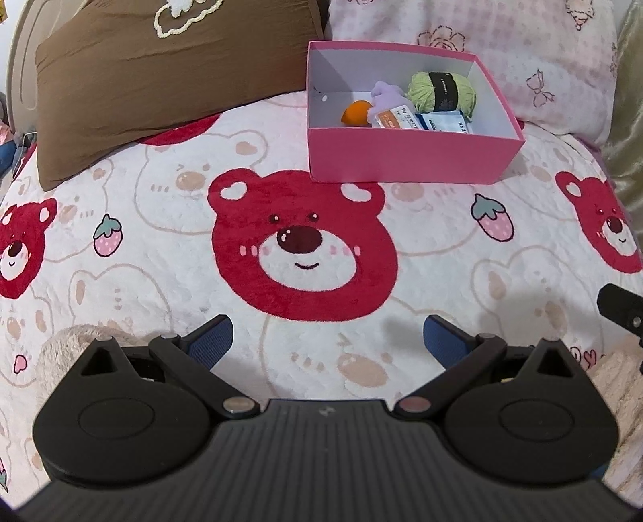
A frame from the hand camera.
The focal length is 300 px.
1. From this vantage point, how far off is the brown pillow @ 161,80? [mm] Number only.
362
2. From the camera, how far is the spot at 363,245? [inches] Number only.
13.6
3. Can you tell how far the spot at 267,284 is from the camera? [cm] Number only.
32.5
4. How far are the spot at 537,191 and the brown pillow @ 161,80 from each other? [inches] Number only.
24.3
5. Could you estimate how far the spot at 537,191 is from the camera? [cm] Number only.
37.4
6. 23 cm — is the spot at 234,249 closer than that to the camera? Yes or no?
no
